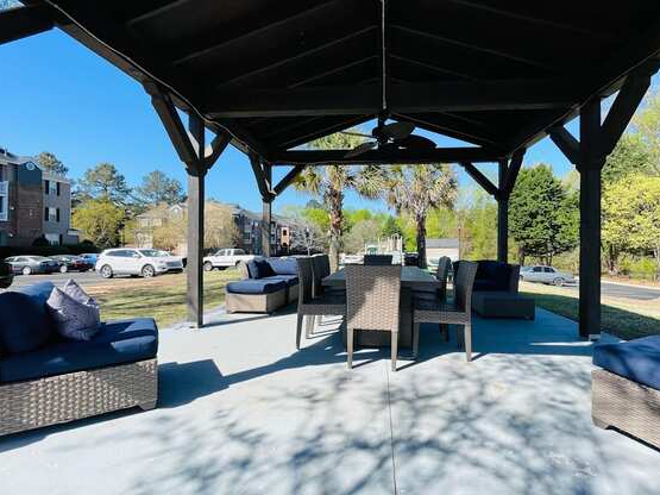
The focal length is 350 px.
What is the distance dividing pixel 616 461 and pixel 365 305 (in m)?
1.84

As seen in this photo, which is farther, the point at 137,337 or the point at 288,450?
the point at 137,337

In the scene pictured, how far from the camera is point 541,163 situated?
72.2ft

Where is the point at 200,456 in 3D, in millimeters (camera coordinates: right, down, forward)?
(-661, 1075, 1826)

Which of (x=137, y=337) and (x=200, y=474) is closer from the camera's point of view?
(x=200, y=474)

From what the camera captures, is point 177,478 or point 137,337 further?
point 137,337

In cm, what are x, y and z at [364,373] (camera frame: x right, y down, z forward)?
(30, 108, 297)

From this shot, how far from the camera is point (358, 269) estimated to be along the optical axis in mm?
2924

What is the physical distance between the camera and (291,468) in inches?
66.9

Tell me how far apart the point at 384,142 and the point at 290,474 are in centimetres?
444

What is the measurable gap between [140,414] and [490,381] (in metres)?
2.55

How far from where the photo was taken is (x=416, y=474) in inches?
64.4

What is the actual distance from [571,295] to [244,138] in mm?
8541

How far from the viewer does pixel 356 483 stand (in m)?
1.57

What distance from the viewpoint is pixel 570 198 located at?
69.2 feet

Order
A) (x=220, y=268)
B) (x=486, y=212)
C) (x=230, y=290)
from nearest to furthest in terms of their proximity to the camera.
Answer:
1. (x=230, y=290)
2. (x=220, y=268)
3. (x=486, y=212)

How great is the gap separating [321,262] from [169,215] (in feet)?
86.5

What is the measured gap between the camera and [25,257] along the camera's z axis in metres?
18.7

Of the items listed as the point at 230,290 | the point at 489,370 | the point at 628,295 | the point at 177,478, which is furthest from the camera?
the point at 628,295

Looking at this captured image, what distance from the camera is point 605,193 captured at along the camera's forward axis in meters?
17.0

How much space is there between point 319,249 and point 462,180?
48.2 feet

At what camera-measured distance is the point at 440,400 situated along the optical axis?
241cm

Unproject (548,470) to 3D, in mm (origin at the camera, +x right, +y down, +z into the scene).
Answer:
(1074, 1092, 1628)
